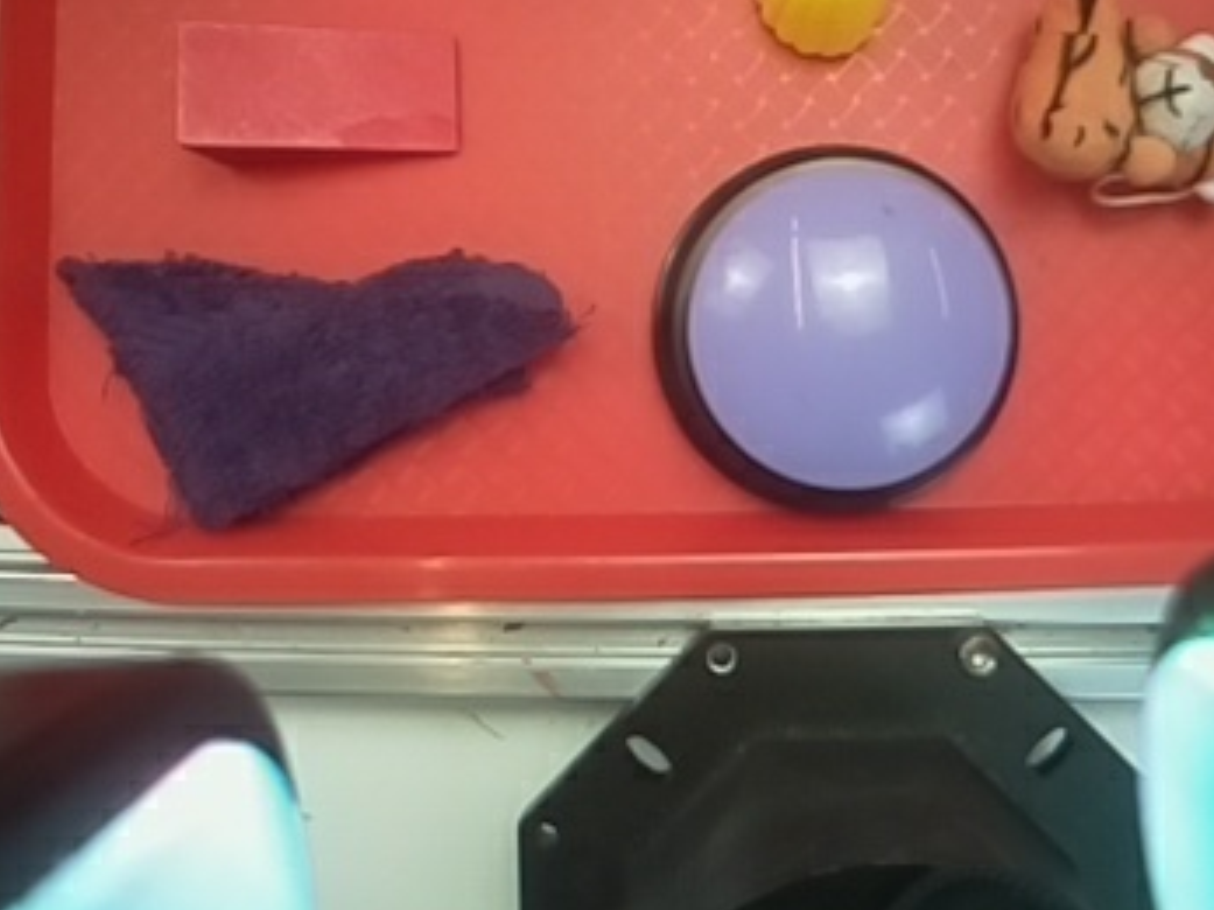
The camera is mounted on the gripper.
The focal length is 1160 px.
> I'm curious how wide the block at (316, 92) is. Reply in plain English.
The block at (316, 92) is roughly 30 millimetres across.
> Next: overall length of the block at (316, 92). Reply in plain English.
In real life, the block at (316, 92) is about 64 millimetres long.
